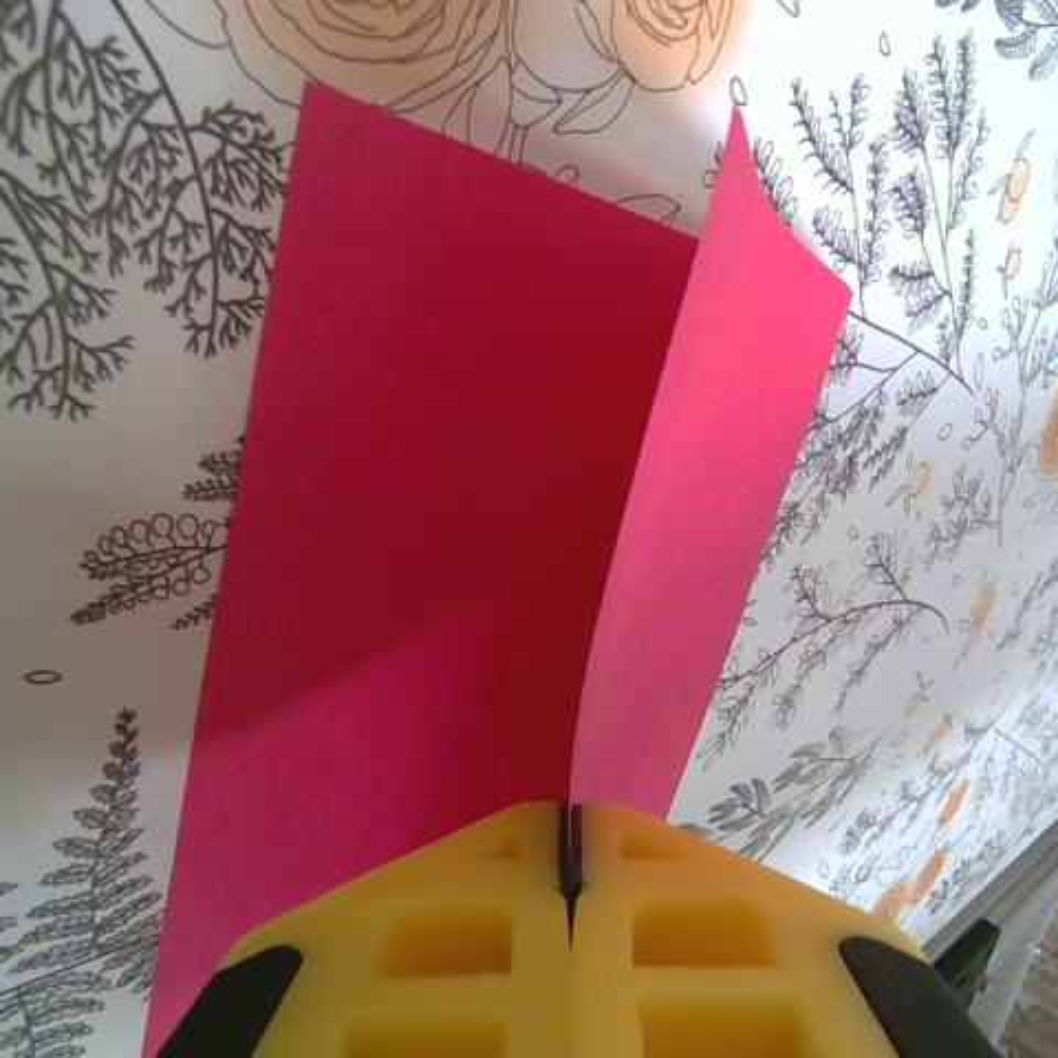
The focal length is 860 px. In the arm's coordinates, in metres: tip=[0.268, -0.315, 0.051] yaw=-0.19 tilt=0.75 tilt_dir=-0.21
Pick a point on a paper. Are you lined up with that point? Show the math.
Paper: pixel (450, 461)
Spot straight below the gripper: (422, 724)
Gap right in the image: about 0.009 m
Gap up in the image: about 0.034 m
Image right, in the arm's axes = (cos(yaw), sin(yaw)) = (cos(-0.19), sin(-0.19)) = (0.982, -0.189)
Image up, in the arm's axes = (-sin(yaw), cos(yaw)) = (0.189, 0.982)
Move = gap right * image right + gap up * image up = 0.009 * (0.982, -0.189) + 0.034 * (0.189, 0.982) = (0.015, 0.032) m
New position = tip + move = (0.268, -0.315) + (0.015, 0.032) = (0.283, -0.283) m
Distance to move = sqrt(0.015^2 + 0.032^2) = 0.035 m
Lined up (within 0.02 m)? 0.035 >= 0.02, so no
